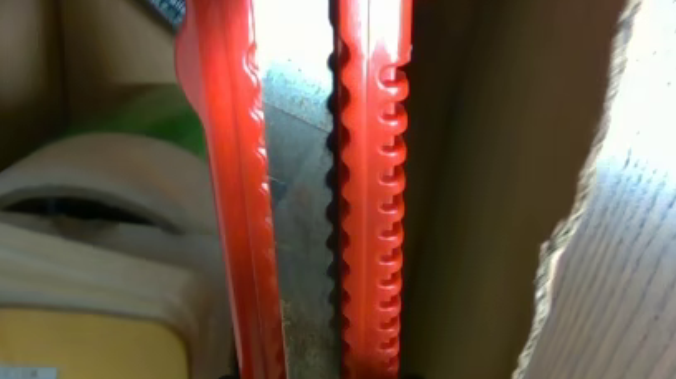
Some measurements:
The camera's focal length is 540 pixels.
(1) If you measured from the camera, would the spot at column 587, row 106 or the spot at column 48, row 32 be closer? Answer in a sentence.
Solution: Checking the spot at column 587, row 106 against the spot at column 48, row 32, the one with less depth is the spot at column 587, row 106.
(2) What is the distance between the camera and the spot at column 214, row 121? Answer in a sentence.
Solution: The distance from the camera to the spot at column 214, row 121 is 2.6 inches.
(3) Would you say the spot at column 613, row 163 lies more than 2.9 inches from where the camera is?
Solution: Yes.
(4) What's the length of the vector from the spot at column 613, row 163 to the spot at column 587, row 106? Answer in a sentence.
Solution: The segment joining the spot at column 613, row 163 and the spot at column 587, row 106 has a length of 4.4 inches.
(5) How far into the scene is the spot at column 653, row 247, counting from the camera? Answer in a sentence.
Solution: The distance from the camera to the spot at column 653, row 247 is 7.3 inches.
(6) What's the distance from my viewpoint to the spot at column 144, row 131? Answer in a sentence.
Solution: In camera coordinates, the spot at column 144, row 131 has a depth of 6.6 inches.
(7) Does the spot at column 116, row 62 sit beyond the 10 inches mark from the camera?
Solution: No.
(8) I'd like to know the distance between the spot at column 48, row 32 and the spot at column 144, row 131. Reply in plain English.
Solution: Straight-line distance, the spot at column 48, row 32 to the spot at column 144, row 131: 1.8 inches.
